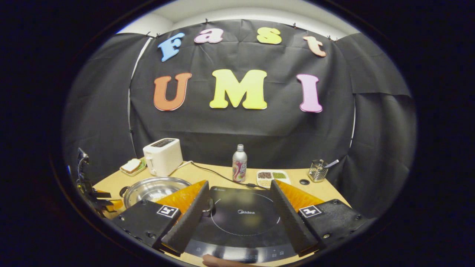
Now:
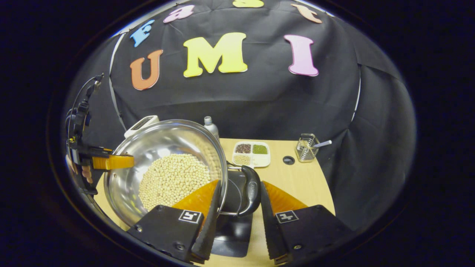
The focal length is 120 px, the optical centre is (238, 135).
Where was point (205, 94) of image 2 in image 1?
[228, 126]
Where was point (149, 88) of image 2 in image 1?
[171, 110]
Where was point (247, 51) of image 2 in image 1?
[267, 90]
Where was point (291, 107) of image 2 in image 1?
[301, 140]
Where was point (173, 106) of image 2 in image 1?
[193, 134]
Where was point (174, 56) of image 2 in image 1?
[202, 83]
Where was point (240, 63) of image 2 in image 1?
[261, 101]
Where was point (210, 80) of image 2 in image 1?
[234, 114]
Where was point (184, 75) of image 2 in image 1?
[210, 105]
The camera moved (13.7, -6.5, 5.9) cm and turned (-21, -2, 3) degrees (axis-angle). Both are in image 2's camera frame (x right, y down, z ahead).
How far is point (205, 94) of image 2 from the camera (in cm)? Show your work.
In image 1: (228, 126)
Lens distortion: too large to triangulate
Depth by eye ≈ 62.8 cm
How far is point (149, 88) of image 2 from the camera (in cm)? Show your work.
In image 1: (171, 110)
Lens distortion: too large to triangulate
Depth by eye ≈ 58.5 cm
